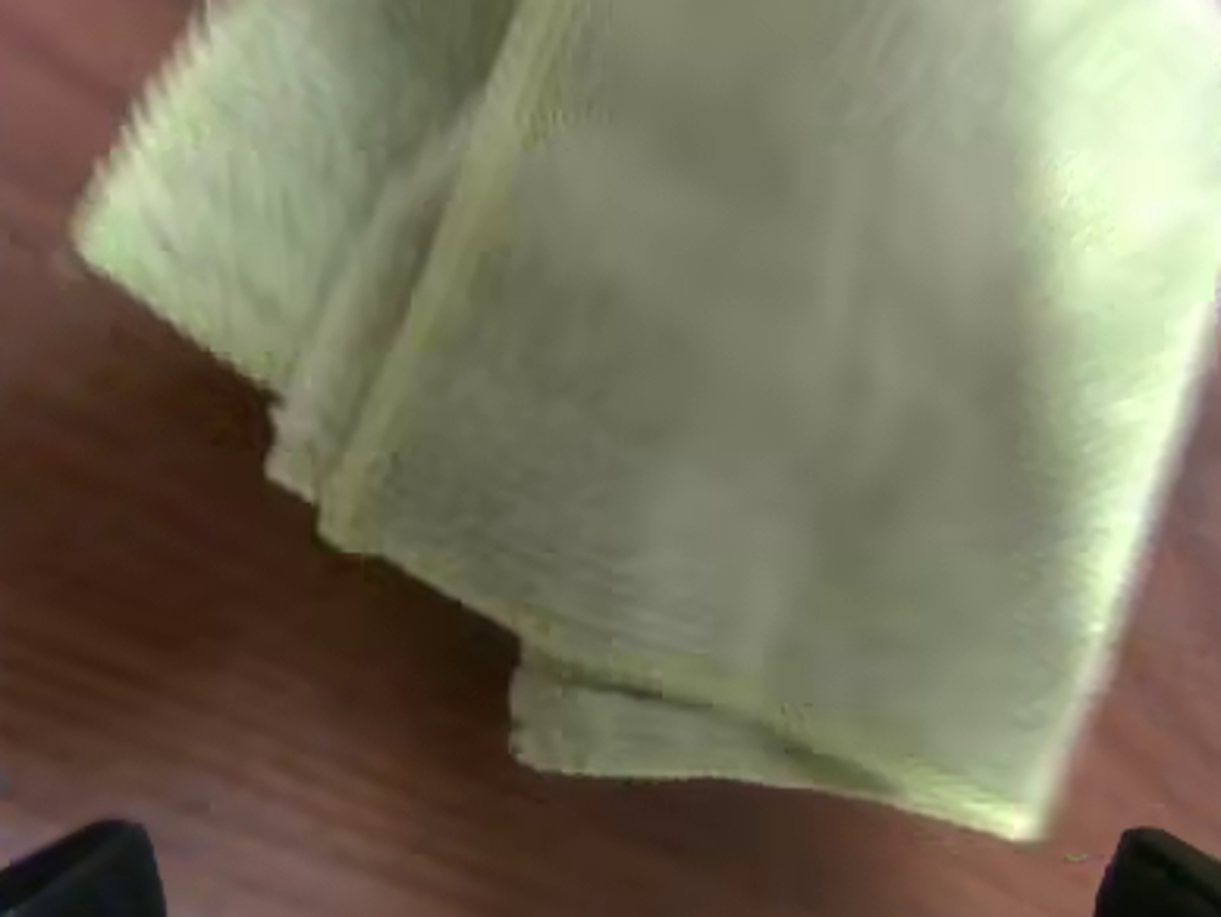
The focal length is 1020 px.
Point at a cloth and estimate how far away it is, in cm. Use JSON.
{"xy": [698, 252], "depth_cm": 12.4}
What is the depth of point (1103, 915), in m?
0.096
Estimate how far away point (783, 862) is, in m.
0.172
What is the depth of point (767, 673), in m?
0.133
